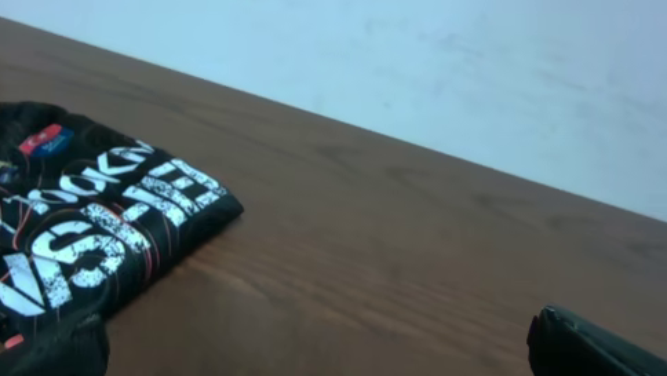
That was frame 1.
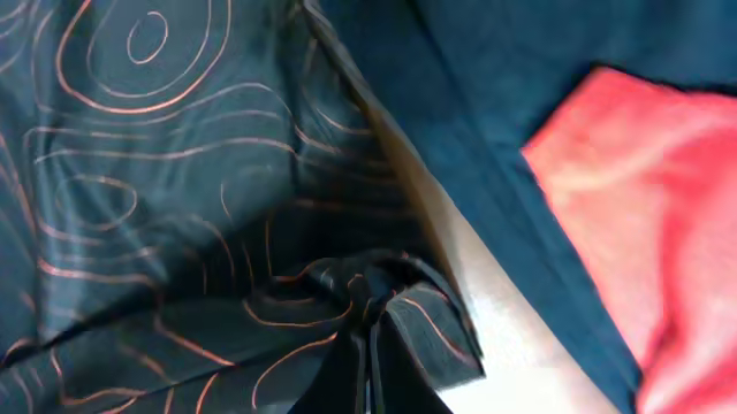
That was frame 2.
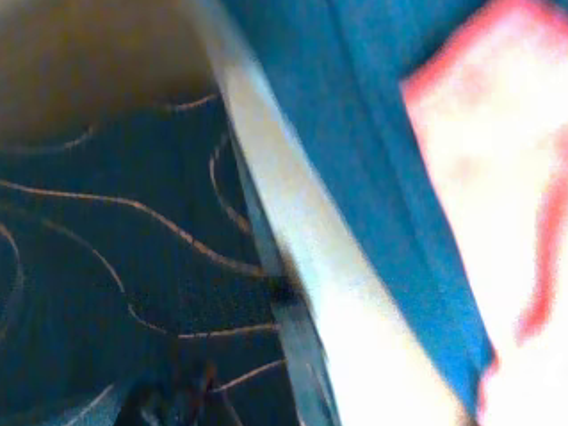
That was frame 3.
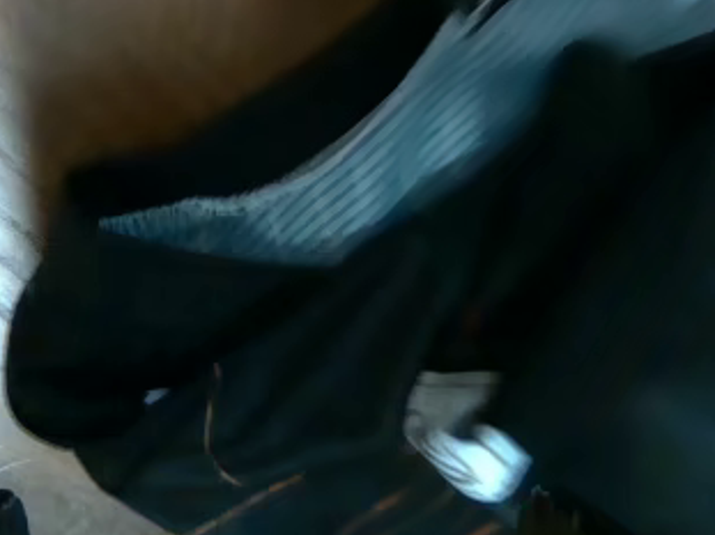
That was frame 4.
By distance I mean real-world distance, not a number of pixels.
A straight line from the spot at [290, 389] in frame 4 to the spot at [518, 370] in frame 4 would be 0.042 m long.
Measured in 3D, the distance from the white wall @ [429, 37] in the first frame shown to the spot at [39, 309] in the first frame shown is 0.492 m.
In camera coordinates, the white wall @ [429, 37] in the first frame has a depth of 0.555 m.
